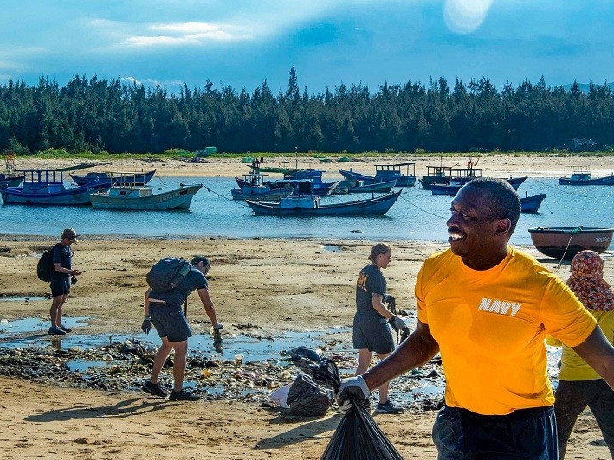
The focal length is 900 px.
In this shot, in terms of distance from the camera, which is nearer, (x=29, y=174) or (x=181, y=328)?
(x=181, y=328)

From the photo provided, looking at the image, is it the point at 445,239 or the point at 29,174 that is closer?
the point at 445,239

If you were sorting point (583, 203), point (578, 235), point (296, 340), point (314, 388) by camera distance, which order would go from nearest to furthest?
1. point (314, 388)
2. point (296, 340)
3. point (578, 235)
4. point (583, 203)

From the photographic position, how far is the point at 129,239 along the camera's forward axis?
3087 centimetres

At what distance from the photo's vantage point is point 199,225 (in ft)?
132

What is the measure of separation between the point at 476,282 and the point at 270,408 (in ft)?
19.1

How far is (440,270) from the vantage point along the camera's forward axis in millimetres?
3542

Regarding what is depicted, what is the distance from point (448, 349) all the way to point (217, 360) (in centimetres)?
790

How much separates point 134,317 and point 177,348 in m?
5.31

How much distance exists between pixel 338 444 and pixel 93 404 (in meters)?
5.74

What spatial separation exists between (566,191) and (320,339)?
2408 inches

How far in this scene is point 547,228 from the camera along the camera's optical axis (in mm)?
23414

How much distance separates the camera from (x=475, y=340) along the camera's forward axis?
11.0ft

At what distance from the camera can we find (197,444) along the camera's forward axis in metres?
7.46

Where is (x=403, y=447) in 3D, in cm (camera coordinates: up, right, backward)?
(-177, 78, -731)

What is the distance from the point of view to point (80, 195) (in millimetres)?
50872

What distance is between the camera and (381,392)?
8.83 meters

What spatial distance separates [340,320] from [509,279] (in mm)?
10872

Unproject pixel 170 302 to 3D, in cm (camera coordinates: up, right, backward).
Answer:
(-73, -137, -905)

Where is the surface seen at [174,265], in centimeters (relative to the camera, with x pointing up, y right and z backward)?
(-35, -133, -903)

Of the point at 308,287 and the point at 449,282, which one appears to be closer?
the point at 449,282

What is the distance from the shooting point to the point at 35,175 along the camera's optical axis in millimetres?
79094

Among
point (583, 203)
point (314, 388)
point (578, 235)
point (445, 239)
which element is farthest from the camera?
point (583, 203)
